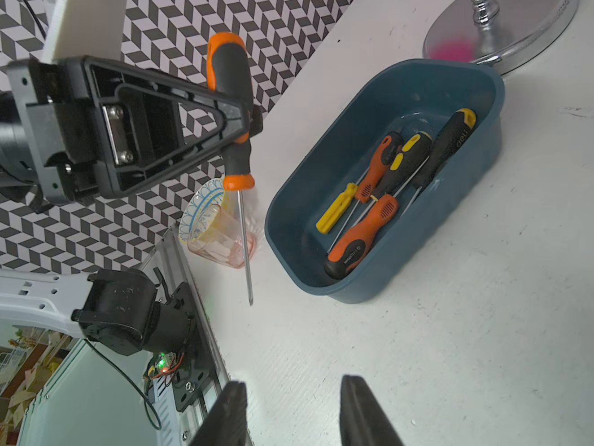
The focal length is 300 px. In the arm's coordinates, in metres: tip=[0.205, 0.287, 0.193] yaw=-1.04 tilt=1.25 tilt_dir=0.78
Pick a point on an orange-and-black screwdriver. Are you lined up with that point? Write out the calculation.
Orange-and-black screwdriver: pixel (230, 88)
Spot straight below the gripper: (446, 445)
Error right in the picture ≈ -0.005 m
Error up in the picture ≈ 0.127 m
Picture right, in the arm's axes = (cos(yaw), sin(yaw)) = (cos(-1.04), sin(-1.04)) = (0.506, -0.862)
Picture up, in the arm's axes = (-sin(yaw), cos(yaw)) = (0.862, 0.506)
Move = error right × picture right + error up × picture up = -0.005 × (0.506, -0.862) + 0.127 × (0.862, 0.506) = (0.107, 0.069) m
Goal = tip + move = (0.205, 0.287) + (0.107, 0.069) = (0.312, 0.356) m
Distance to move = √(0.107² + 0.069²) = 0.127 m
Lined up (within 0.02 m)? 0.127 ≥ 0.02, so no
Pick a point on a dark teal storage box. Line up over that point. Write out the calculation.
Dark teal storage box: pixel (358, 294)
Spot straight below the gripper: (446, 445)
Error right in the picture ≈ -0.030 m
Error up in the picture ≈ 0.101 m
Picture right, in the arm's axes = (cos(yaw), sin(yaw)) = (cos(-1.04), sin(-1.04)) = (0.506, -0.862)
Picture up, in the arm's axes = (-sin(yaw), cos(yaw)) = (0.862, 0.506)
Move = error right × picture right + error up × picture up = -0.030 × (0.506, -0.862) + 0.101 × (0.862, 0.506) = (0.072, 0.077) m
Goal = tip + move = (0.205, 0.287) + (0.072, 0.077) = (0.277, 0.364) m
Distance to move = √(0.072² + 0.077²) = 0.105 m
Lined up already (within 0.02 m)? 0.105 ≥ 0.02, so no
